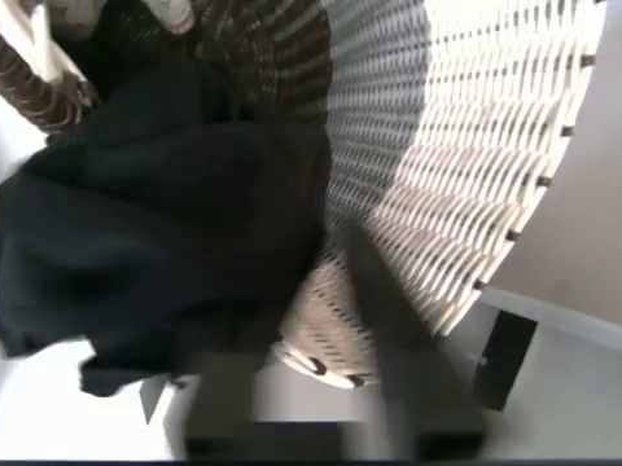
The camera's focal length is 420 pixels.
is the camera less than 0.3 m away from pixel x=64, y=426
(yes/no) no
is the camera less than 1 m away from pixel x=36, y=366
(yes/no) yes
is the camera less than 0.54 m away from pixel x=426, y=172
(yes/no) yes
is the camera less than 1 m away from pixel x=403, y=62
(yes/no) yes
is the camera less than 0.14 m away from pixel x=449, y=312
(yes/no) no
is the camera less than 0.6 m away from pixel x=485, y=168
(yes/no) yes
